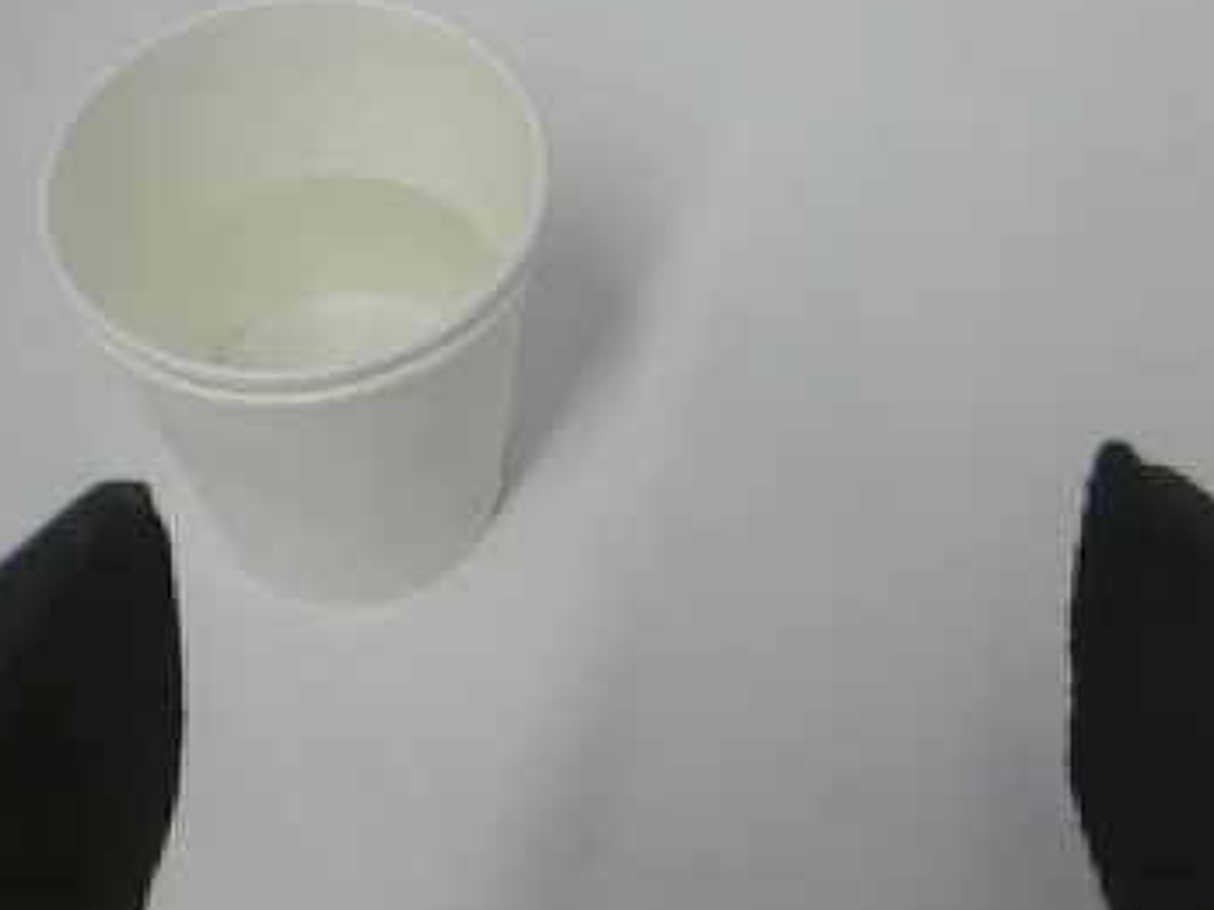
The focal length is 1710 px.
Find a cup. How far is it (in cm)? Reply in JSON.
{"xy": [299, 187], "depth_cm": 30.2}
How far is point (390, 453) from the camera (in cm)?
26.2
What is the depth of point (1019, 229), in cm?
36.7
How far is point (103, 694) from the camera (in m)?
0.102
